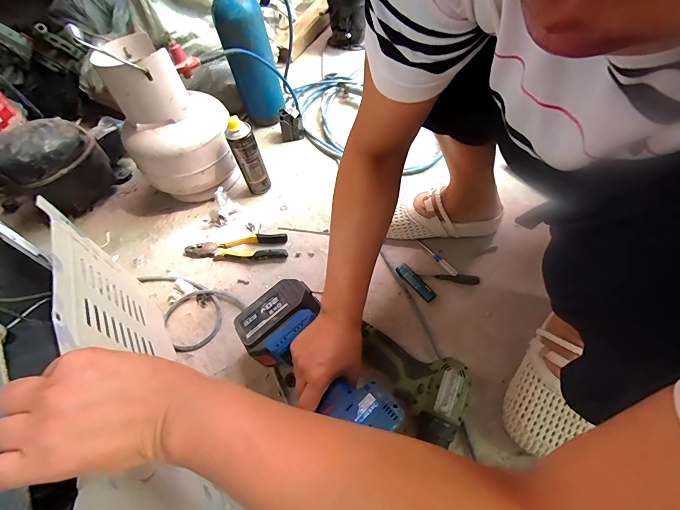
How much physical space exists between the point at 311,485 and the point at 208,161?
24.37 inches

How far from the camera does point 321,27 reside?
111.4cm

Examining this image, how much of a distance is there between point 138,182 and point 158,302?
355mm

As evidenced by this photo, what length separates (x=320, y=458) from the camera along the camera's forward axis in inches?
7.17

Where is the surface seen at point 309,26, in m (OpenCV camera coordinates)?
(-0.101, -0.750, 1.080)

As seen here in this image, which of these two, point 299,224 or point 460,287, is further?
point 299,224

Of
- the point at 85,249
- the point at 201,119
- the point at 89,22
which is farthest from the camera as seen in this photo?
the point at 89,22

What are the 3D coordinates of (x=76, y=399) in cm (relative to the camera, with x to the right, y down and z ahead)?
(-15.8, 8.7, 19.7)

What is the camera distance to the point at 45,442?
18.7 centimetres

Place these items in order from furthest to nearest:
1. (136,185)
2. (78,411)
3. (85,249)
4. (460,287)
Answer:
1. (136,185)
2. (460,287)
3. (85,249)
4. (78,411)

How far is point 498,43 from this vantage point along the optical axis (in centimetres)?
21.6

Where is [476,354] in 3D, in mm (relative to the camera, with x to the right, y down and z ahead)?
(210, 153, 505)

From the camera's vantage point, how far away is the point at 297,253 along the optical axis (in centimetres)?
64.0

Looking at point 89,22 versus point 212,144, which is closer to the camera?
point 212,144

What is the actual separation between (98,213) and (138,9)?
0.444 metres

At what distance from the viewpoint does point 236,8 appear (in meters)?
0.662

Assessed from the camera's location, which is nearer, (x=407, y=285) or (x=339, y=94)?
(x=407, y=285)

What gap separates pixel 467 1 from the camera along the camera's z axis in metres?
0.206

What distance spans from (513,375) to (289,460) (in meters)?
0.417

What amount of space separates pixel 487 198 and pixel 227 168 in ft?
1.700

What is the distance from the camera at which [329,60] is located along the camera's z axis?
103.5 centimetres

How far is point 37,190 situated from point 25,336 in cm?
41.4

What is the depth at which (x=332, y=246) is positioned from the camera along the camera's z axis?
0.412 metres
